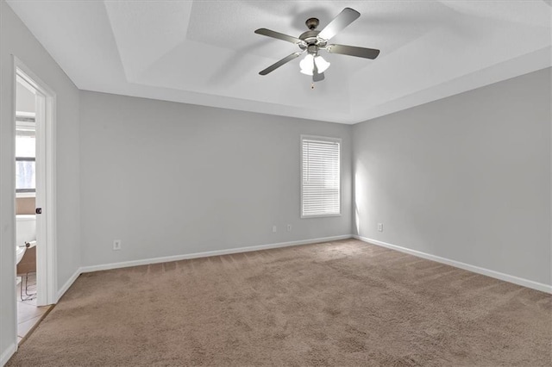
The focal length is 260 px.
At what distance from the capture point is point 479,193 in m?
3.73

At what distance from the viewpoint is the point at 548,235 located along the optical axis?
3111mm

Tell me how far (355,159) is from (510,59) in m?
3.17

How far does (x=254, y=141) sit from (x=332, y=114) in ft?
5.26

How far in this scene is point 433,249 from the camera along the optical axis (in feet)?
14.1

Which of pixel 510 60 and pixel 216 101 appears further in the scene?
pixel 216 101

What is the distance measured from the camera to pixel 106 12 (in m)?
2.24

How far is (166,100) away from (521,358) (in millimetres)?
4969

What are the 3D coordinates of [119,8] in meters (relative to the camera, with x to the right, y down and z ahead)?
(-1.36, -1.52, 2.29)

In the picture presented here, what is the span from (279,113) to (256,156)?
3.05 feet

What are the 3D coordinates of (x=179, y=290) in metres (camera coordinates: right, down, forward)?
(-1.15, 1.28, 3.14)

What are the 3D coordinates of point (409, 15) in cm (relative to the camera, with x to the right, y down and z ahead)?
(136, -172, 268)

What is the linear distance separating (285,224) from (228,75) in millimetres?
2885

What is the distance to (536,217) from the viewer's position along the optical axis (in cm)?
320

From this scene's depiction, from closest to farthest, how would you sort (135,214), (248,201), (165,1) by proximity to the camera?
(165,1)
(135,214)
(248,201)

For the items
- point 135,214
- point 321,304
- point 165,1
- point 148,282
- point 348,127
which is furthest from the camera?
point 348,127

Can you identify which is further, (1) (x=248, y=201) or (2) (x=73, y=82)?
(1) (x=248, y=201)

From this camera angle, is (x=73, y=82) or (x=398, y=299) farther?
(x=73, y=82)

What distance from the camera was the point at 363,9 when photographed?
2.58 meters

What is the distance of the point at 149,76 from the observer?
11.4 feet

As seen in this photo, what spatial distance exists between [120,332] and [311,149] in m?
4.34

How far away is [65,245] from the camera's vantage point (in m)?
3.19

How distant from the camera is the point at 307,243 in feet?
17.7
